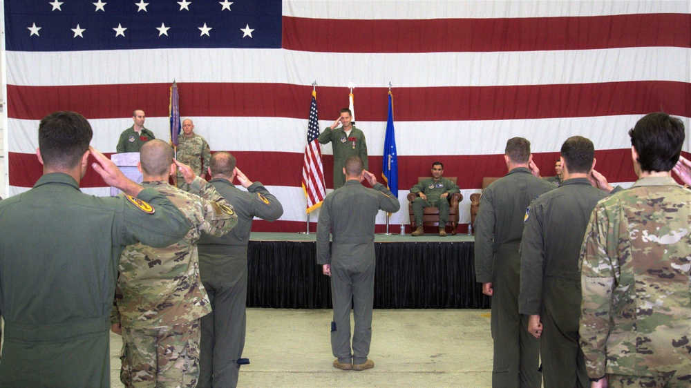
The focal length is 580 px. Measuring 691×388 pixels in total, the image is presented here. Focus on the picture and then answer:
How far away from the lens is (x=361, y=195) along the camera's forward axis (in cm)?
453

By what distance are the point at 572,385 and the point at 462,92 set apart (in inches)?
250

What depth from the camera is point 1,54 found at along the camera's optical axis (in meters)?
8.84

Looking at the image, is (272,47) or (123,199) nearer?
(123,199)

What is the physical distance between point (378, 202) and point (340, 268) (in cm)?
61

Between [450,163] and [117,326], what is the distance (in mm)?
6576

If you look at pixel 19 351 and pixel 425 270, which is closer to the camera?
pixel 19 351

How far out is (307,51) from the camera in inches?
337

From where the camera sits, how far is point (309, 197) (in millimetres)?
7988

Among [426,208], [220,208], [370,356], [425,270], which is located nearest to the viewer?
[220,208]

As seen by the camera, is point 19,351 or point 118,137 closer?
point 19,351

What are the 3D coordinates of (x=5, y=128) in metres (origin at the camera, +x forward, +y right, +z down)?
(8.81, -5.19, -1.01)

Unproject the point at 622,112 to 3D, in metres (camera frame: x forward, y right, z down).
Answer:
(8.47, 4.07, -1.20)

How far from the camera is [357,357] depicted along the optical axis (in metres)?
4.45

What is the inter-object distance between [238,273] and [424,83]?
221 inches

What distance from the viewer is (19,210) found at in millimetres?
1774

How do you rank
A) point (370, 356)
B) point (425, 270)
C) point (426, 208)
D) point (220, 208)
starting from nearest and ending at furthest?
point (220, 208) < point (370, 356) < point (425, 270) < point (426, 208)

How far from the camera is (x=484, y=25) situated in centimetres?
853

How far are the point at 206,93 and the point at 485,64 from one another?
13.6ft

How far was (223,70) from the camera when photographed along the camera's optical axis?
28.0 ft

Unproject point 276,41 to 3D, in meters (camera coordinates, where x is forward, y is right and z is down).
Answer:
(8.50, -1.01, -2.25)

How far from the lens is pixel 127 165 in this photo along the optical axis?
495cm

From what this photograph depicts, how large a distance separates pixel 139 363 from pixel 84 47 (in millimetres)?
7535
